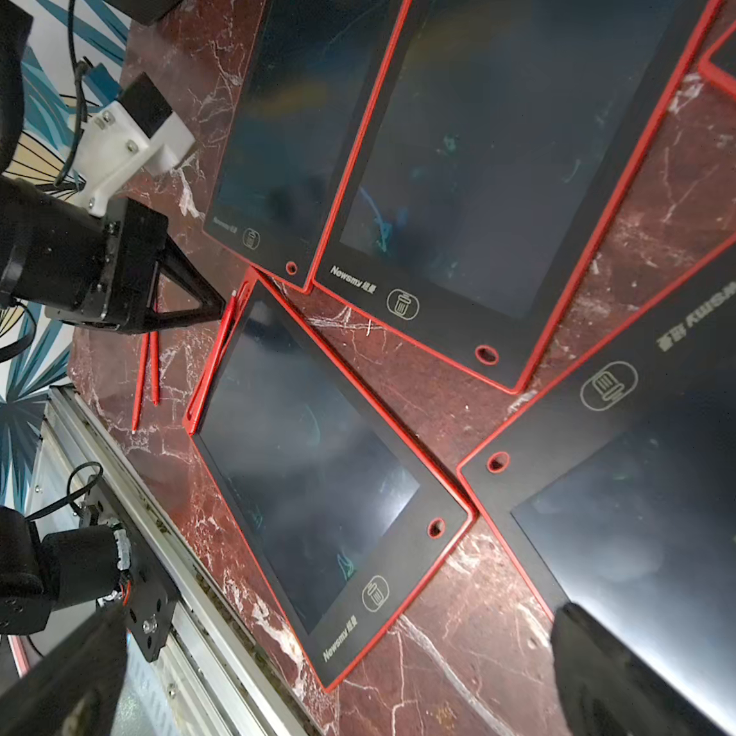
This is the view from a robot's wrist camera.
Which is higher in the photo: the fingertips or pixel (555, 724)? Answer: the fingertips
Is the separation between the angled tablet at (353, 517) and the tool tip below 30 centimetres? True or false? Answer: true
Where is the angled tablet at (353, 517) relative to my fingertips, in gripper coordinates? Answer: 0.8 centimetres right; 8.7 centimetres down; 12.4 centimetres forward
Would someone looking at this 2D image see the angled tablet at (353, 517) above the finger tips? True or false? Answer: true
